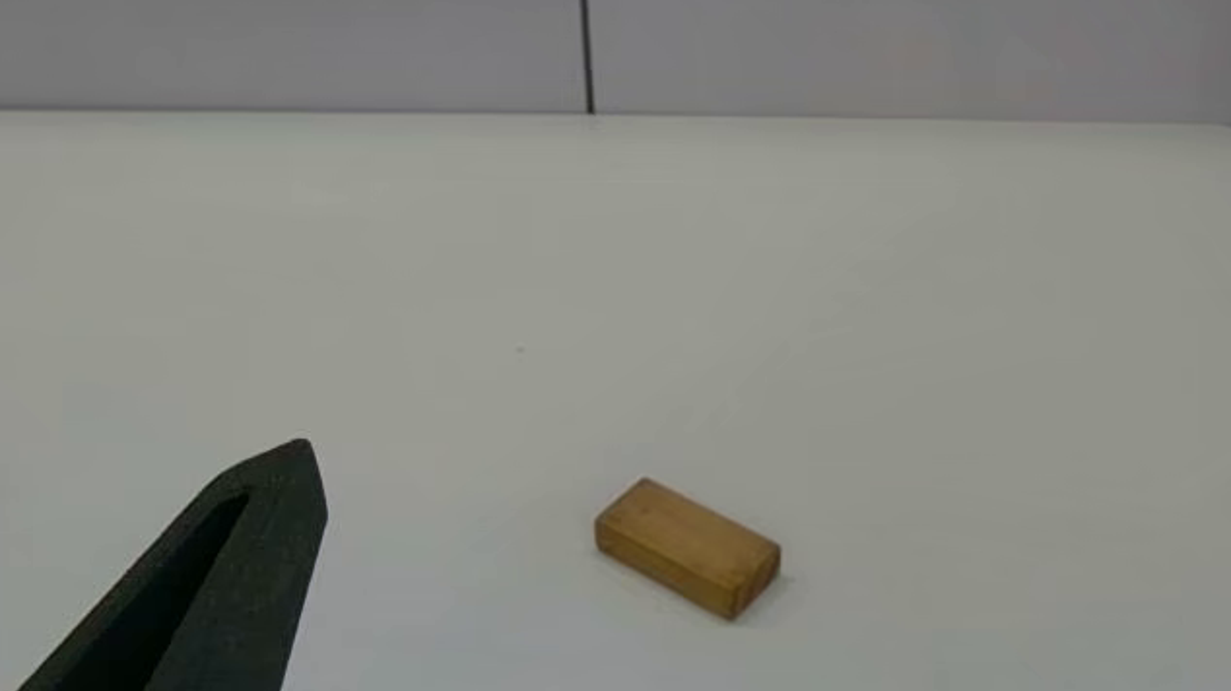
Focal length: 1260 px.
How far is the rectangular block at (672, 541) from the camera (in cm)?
42.0
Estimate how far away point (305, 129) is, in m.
0.68
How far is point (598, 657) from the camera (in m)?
0.38
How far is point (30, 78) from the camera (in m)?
0.64
